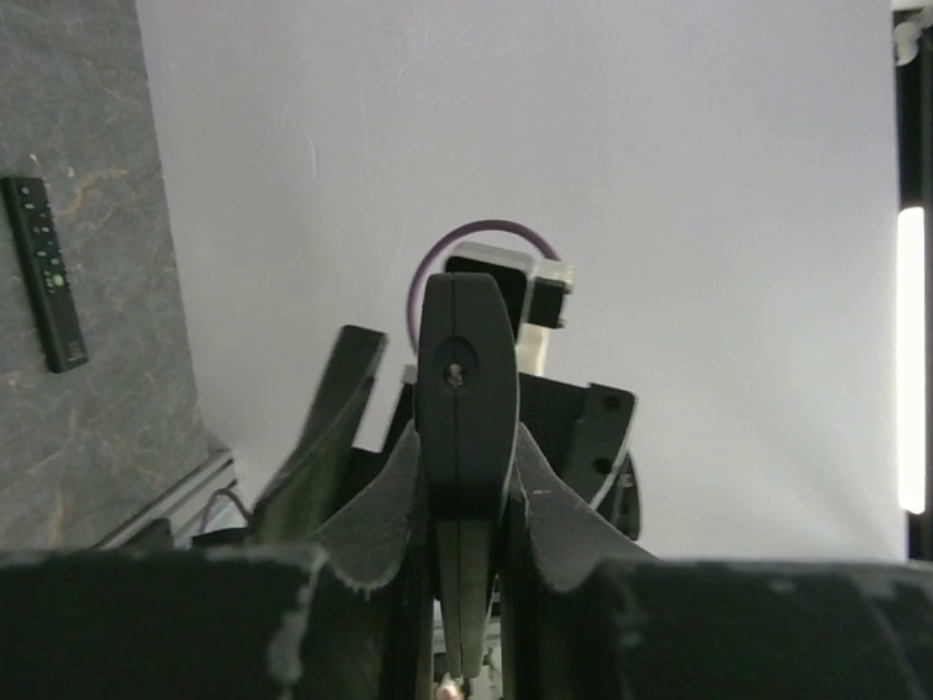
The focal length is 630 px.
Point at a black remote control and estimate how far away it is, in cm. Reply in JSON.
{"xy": [45, 277], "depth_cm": 48.2}
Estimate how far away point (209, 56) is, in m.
0.78
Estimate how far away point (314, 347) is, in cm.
83.5
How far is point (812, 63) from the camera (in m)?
0.79
